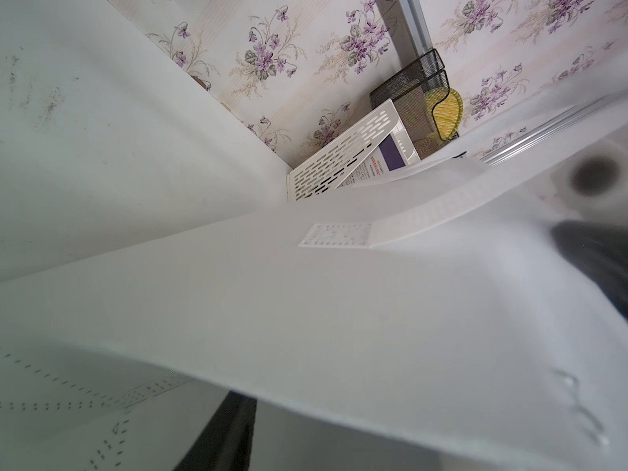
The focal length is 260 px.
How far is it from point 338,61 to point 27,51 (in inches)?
19.39

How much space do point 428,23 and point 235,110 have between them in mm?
441

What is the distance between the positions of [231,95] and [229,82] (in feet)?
0.085

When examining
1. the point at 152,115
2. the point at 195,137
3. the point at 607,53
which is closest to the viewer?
the point at 152,115

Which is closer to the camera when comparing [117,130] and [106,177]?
[106,177]

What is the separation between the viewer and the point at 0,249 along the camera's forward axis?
18.5 cm

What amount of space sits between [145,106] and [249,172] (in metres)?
0.194

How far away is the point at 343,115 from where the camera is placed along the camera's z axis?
2.183ft

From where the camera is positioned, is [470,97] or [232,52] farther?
[470,97]

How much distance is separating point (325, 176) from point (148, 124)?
1.057 feet

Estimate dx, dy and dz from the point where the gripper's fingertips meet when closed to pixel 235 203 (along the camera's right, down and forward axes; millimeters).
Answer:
(-129, -99, 337)

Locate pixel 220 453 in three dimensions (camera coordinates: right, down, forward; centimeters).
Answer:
(-2.2, 4.7, 6.1)

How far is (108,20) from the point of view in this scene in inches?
14.62

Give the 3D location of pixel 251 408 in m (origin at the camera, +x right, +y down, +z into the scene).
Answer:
(-0.021, 0.054, 0.088)

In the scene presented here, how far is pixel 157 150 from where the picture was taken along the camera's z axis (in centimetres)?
34.3

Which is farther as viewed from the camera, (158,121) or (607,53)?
(607,53)

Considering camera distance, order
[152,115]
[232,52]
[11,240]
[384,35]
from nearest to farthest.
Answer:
[11,240]
[152,115]
[232,52]
[384,35]

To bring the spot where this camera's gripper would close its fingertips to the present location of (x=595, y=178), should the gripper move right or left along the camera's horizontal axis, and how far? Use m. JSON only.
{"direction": "right", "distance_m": 0.165}

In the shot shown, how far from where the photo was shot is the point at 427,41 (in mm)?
531

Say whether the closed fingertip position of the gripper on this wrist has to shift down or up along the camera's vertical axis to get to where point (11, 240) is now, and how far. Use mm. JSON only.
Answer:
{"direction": "up", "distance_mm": 46}

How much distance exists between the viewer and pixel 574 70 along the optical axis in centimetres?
68.3

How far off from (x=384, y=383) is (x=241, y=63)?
1.978ft

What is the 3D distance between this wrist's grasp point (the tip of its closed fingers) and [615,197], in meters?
0.190

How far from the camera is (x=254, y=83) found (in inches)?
21.93

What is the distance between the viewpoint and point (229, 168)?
0.460 m

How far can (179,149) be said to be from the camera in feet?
1.235

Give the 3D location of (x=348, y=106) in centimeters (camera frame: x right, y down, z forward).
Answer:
(8.5, -29.9, 64.9)
